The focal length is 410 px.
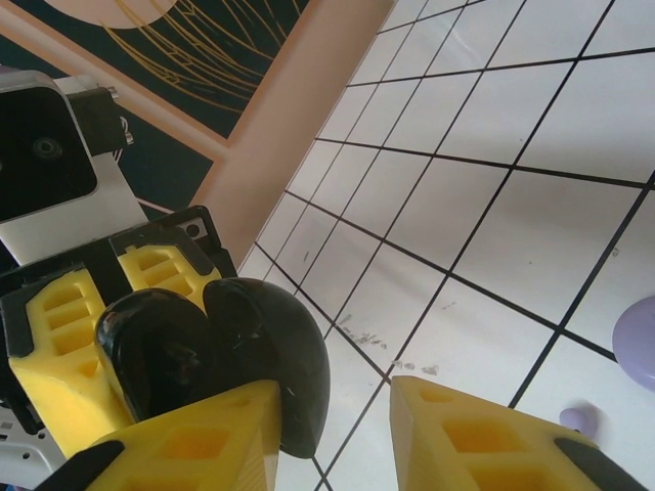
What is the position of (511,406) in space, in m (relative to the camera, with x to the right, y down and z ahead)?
(0.113, 0.096, 0.246)

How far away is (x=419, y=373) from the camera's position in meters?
0.31

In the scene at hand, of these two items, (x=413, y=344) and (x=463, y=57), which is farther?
(x=463, y=57)

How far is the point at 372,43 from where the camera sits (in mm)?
662

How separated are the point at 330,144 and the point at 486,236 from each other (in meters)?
0.36

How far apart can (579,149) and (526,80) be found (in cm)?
10.5

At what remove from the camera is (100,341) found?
0.270ft

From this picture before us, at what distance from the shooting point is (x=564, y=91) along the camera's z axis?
12.50 inches

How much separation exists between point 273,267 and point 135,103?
0.33 metres

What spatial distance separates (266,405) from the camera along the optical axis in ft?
0.25

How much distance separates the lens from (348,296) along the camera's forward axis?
16.53 inches

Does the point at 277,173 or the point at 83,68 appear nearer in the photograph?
the point at 83,68

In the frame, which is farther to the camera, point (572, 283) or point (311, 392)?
point (572, 283)

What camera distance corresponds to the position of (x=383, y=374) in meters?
0.34

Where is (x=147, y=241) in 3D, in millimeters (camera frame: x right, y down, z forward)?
(-67, -3, 150)

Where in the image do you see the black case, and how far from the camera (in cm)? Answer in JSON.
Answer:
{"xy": [260, 348], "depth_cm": 8.6}

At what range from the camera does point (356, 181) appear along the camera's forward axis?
50.9 cm

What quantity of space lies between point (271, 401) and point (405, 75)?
53.2 centimetres
